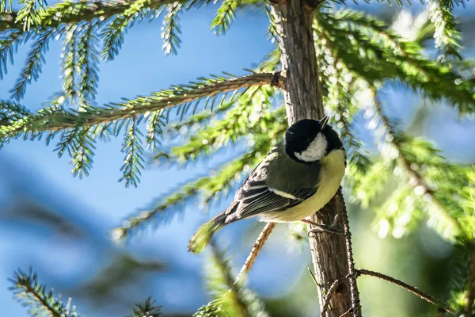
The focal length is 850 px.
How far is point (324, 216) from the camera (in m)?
0.549
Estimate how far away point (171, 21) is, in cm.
52.8
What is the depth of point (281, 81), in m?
0.541
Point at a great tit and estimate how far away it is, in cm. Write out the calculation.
Position in the image: (286, 181)
Edges: (189, 250), (340, 139)
Size in the image = sqrt((340 - 189)^2 + (250 - 139)^2) = 187 px
Physical size ≈ 13.0 cm
Depth = focal length * physical size / size in the image = 850 * 13.0 / 187 = 59.1 cm
